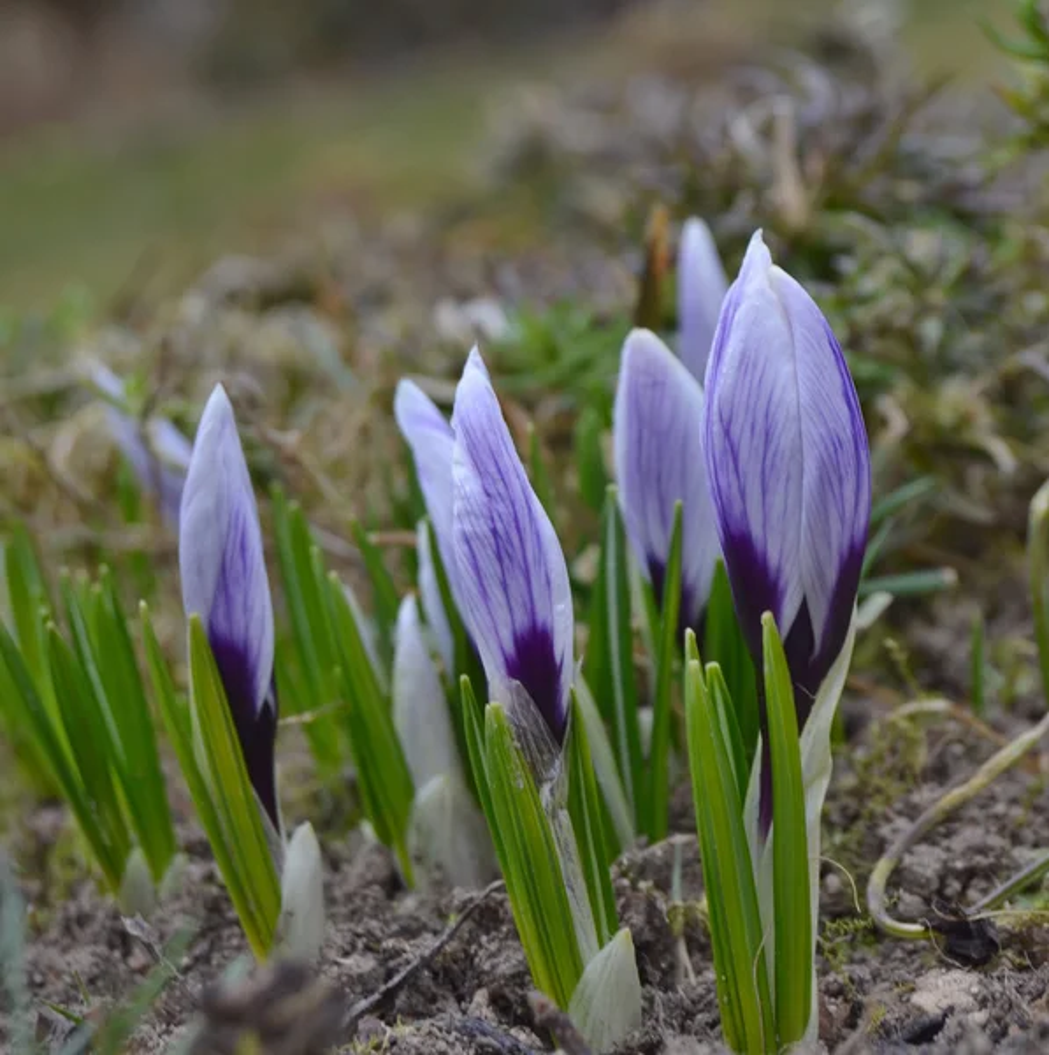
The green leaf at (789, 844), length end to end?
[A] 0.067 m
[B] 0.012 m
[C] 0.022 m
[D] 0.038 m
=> D
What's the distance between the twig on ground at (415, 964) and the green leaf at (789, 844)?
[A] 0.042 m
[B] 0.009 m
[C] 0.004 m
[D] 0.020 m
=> A
